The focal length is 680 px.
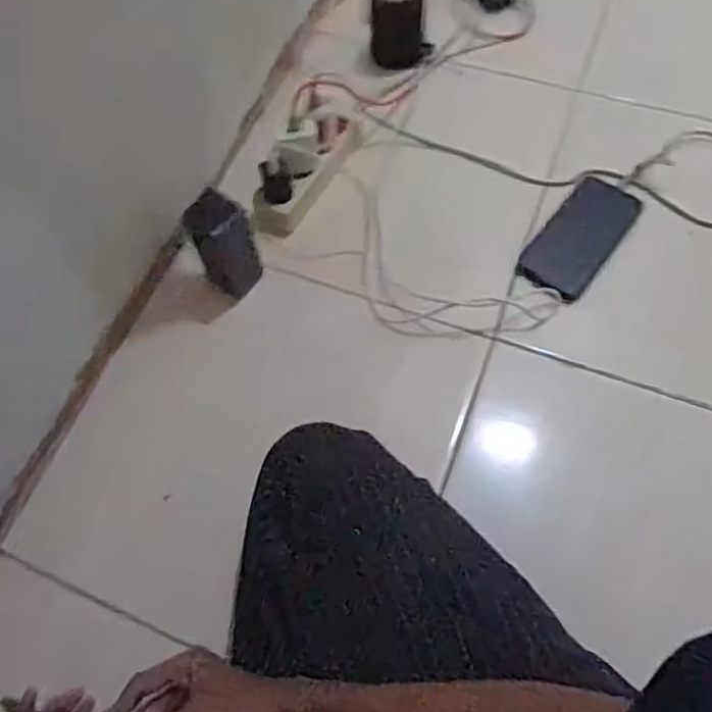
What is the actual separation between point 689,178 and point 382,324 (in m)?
0.413

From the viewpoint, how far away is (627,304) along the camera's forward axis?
0.763 meters

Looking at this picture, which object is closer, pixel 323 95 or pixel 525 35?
pixel 323 95

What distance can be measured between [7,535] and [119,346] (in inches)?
8.64

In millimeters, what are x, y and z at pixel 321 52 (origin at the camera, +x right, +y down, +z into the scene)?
(-49, -431, 933)

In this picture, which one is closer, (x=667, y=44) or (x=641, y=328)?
(x=641, y=328)

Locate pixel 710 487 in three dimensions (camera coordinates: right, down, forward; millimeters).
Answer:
(338, 124, 672)

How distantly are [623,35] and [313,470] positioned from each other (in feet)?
2.505

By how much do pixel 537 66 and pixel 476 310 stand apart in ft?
1.299

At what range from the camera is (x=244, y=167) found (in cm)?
89.3

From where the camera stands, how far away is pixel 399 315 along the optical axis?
76.4 cm

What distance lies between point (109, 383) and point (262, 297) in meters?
0.192

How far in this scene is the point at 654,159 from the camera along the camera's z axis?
2.693 feet

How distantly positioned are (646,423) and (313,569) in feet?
1.215

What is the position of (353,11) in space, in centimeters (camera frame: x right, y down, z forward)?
(-0.4, -51.0, 97.0)

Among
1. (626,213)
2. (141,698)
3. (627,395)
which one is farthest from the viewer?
(626,213)

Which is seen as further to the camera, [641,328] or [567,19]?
[567,19]

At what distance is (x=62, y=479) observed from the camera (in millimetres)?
706

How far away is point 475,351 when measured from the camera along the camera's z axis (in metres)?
0.743

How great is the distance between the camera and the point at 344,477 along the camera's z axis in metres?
0.569

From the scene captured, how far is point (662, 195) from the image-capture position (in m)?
0.813

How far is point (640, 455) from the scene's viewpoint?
69.4cm

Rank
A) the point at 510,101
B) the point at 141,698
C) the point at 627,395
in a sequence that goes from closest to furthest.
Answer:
the point at 141,698
the point at 627,395
the point at 510,101
